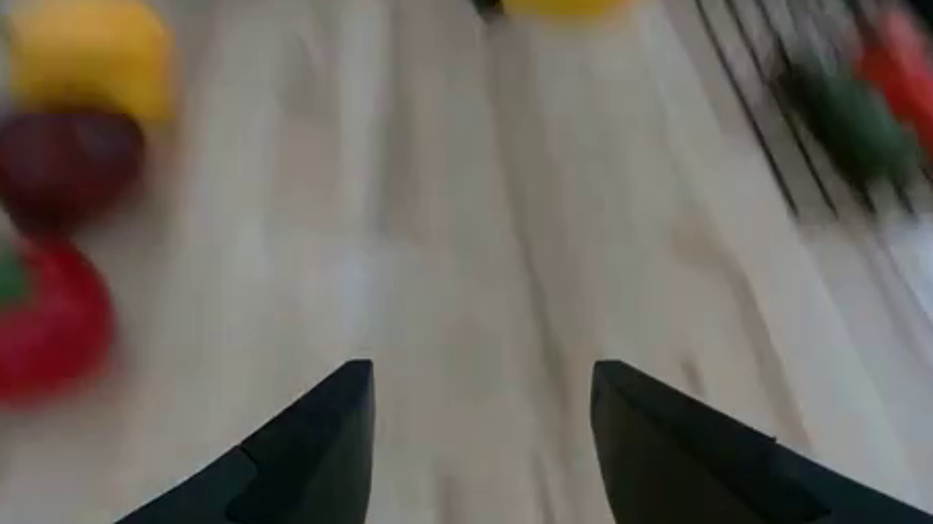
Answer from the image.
Need the left-right offset of the red tomato at 19,329 wrt the fingertips.
A. 16.4 cm to the left B. 16.4 cm to the right
A
